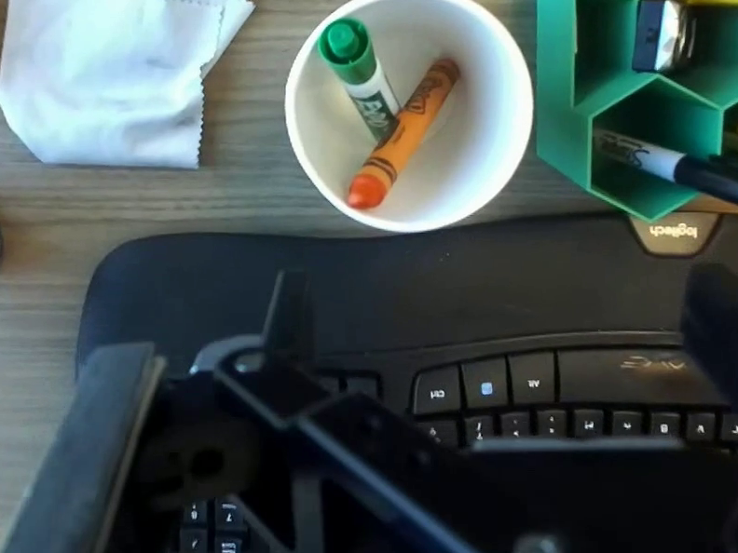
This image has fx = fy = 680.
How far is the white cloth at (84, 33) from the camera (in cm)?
33.8
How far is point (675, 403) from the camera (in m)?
0.356
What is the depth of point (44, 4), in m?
0.339
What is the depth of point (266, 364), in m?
0.114
